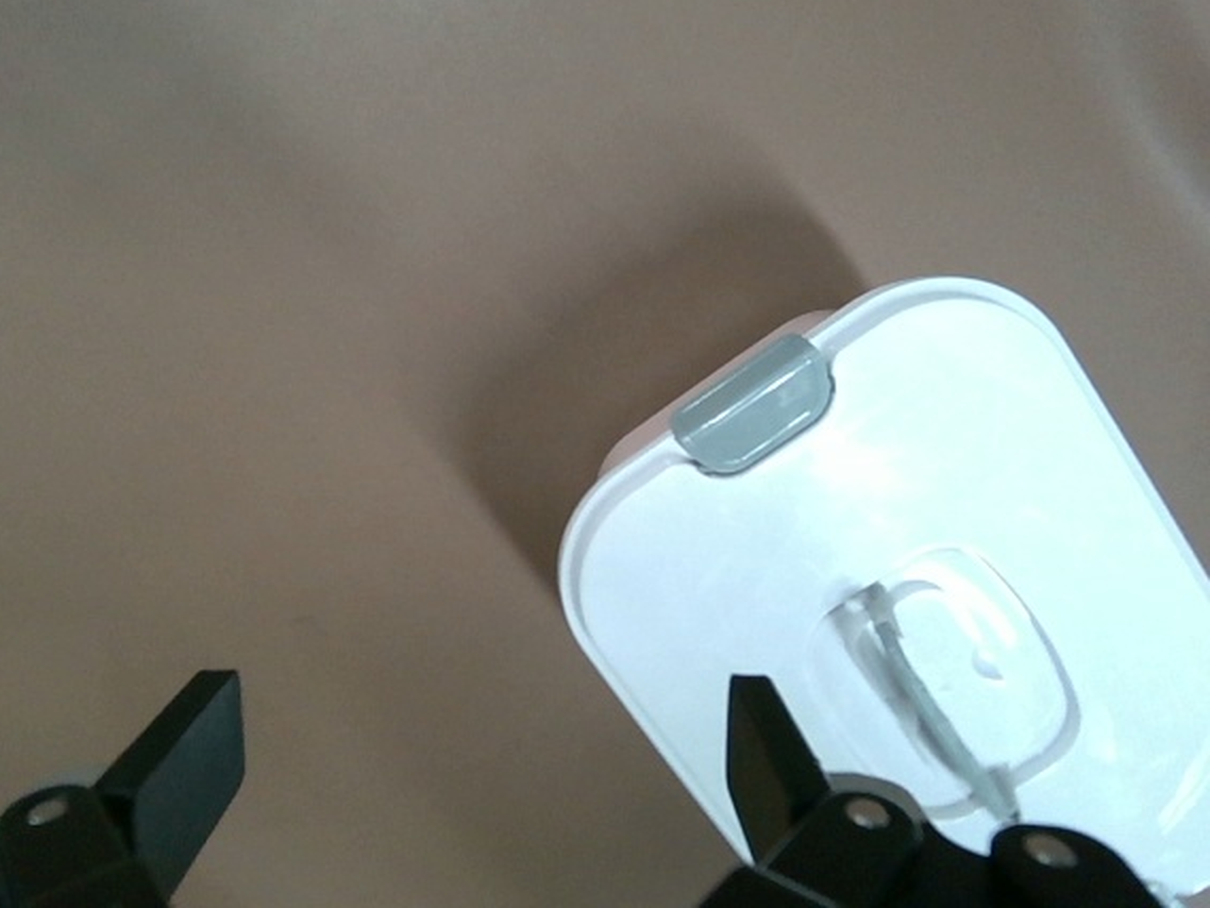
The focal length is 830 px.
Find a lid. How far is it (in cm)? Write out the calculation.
Pixel: (900, 519)
Edge pixels: (694, 795), (1163, 507)
Size in pixels = √((1163 - 694)² + (795 - 507)²) = 550 px
True size ≈ 23.7 cm
Distance from the camera = focal length · true size / size in pixels = 830 · 23.7 / 550 = 35.8 cm
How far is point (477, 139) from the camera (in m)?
0.458
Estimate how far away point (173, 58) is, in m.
0.448
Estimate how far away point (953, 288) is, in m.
0.328
